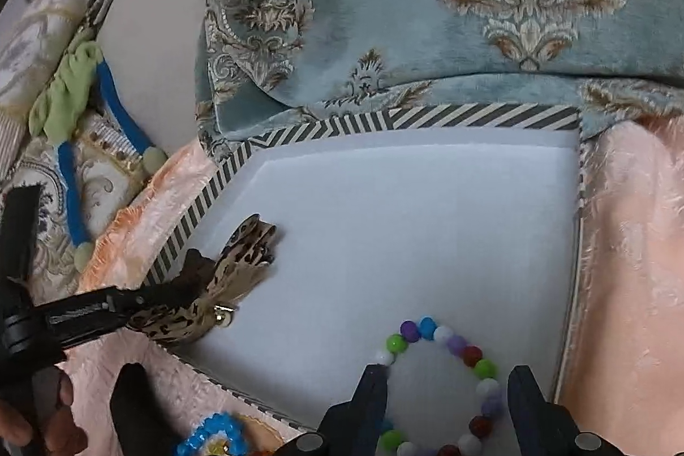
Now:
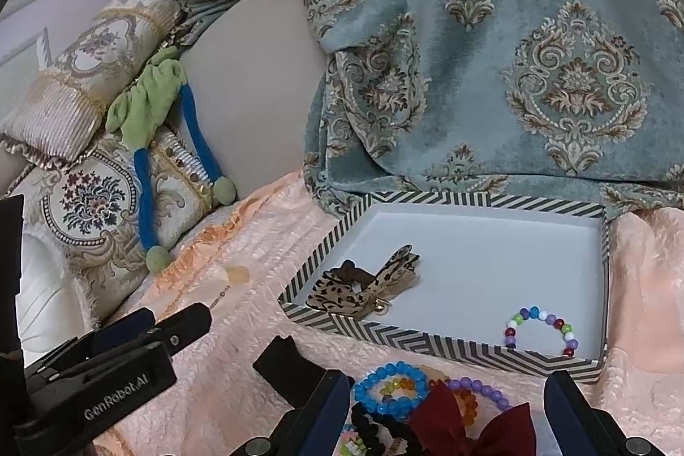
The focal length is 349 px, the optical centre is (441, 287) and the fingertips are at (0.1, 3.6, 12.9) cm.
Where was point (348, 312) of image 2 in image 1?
[176, 337]
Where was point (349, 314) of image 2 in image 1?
[177, 339]
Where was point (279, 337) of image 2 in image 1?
[128, 365]
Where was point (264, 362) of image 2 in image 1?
[114, 401]
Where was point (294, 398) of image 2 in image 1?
[126, 451]
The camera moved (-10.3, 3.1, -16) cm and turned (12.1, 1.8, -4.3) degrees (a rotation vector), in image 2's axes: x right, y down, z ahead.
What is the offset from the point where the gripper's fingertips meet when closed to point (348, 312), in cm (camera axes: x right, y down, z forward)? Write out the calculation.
Same point in image 1: (176, 337)
Lens distortion: too large to triangulate
Depth ≈ 33.5 cm
Right of the camera ≈ -9.2 cm
Down from the camera ≈ 2.5 cm
From the fingertips = (right, down, depth) - fingertips = (-9.2, 2.5, 33.5) - (0.1, 3.6, 12.9) = (-9.3, -1.1, 20.6) cm
If I closed now, would that point be between the fingertips? no
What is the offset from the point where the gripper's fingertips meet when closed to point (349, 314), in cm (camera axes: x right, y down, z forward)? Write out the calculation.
Same point in image 1: (177, 339)
Lens distortion: too large to triangulate
Depth ≈ 33.7 cm
Right of the camera ≈ -9.1 cm
Down from the camera ≈ 2.6 cm
From the fingertips = (right, down, depth) - fingertips = (-9.1, 2.6, 33.7) - (0.1, 3.6, 12.9) = (-9.2, -1.0, 20.8) cm
If I closed now, would that point be between the fingertips? no
